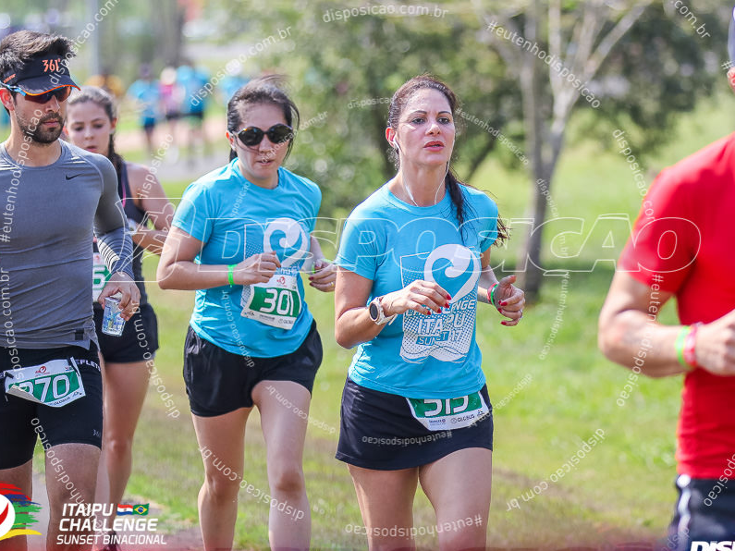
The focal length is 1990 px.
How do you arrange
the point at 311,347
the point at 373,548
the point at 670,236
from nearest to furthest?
the point at 670,236 → the point at 373,548 → the point at 311,347

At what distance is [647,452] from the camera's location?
1811 centimetres

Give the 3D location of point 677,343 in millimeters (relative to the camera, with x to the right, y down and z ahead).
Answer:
(843, 185, 5407)

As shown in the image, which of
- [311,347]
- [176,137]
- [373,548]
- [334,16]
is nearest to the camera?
[373,548]

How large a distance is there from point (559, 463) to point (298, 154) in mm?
13299

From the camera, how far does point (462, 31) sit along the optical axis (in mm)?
31849

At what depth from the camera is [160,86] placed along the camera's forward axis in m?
48.8

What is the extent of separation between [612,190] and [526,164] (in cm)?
837

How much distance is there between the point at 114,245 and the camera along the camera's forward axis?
8.88 meters

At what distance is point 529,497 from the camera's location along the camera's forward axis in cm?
1333

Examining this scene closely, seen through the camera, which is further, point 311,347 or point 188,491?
point 188,491

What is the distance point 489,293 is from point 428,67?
24.2 meters

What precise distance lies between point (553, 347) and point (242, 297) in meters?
16.9

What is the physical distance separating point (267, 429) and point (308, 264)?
0.95 meters

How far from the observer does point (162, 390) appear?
18.0 metres

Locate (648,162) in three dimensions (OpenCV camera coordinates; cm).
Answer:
(502, -202, 3546)

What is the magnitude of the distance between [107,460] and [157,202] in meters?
1.35

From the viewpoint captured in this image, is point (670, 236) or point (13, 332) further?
point (13, 332)

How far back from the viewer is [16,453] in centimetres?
792

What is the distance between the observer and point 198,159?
1626 inches

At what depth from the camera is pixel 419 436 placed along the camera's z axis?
7.41m

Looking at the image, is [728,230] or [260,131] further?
[260,131]

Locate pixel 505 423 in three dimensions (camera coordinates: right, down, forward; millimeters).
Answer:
(1339, 1443, 19330)
